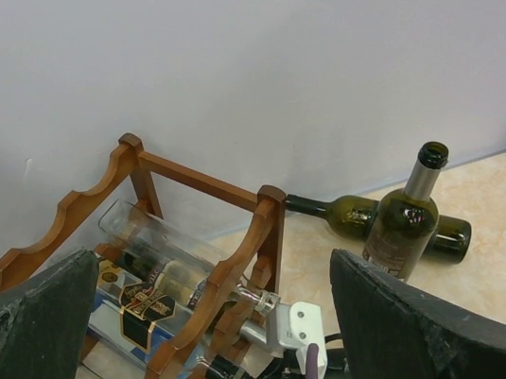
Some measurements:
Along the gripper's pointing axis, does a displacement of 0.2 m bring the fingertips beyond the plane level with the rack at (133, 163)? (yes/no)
No.
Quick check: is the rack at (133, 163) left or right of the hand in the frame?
Left.
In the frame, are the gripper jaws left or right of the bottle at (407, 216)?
Left.
